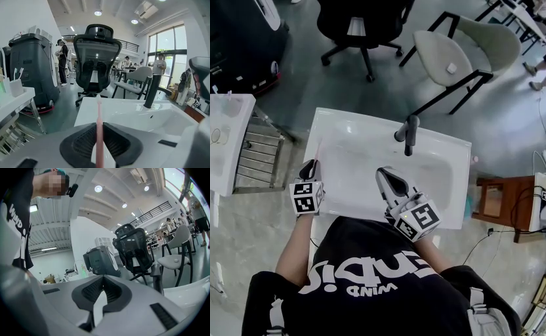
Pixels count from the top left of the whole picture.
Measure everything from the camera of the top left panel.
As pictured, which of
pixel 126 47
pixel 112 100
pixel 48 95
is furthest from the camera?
pixel 126 47

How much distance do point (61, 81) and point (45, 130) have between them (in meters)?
1.861

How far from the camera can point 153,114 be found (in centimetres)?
25.5

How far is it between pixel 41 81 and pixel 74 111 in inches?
23.87

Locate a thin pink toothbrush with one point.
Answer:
[99, 110]

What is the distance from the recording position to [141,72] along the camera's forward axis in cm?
104.6

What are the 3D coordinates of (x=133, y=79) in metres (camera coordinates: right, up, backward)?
(0.527, 0.088, -1.127)

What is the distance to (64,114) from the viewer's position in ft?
2.256

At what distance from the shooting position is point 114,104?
30.5 cm

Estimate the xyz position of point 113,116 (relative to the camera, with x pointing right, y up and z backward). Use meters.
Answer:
(0.034, -0.128, -0.230)

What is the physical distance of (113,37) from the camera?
0.666 meters

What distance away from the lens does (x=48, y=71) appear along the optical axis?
0.731m

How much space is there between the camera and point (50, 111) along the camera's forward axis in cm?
66.9

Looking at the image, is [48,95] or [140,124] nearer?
[140,124]

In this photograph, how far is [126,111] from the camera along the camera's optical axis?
268mm

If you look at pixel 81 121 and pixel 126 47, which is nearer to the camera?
pixel 81 121

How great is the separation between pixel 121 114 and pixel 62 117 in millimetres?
792

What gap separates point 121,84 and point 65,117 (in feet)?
2.934
